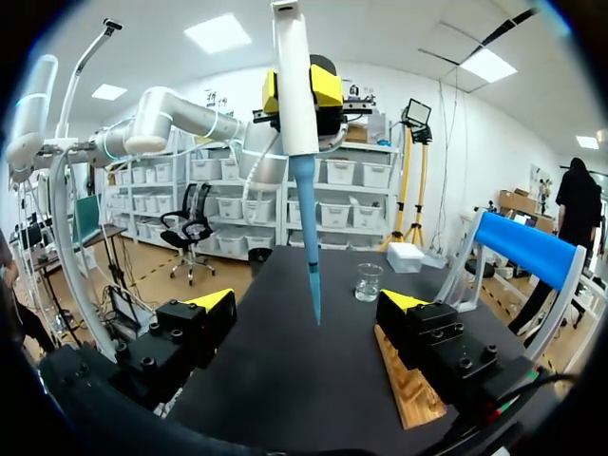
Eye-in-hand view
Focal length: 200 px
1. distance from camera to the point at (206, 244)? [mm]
The depth is 2192 millimeters.
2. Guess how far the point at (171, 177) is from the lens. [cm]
The point at (171, 177) sits about 208.4 centimeters away.
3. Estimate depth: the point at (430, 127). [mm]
2069 millimeters, roughly.
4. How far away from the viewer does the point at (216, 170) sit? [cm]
It's 197.8 centimeters away.
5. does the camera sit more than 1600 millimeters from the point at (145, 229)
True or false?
true
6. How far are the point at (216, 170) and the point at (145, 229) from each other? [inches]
My estimate is 64.7 inches.
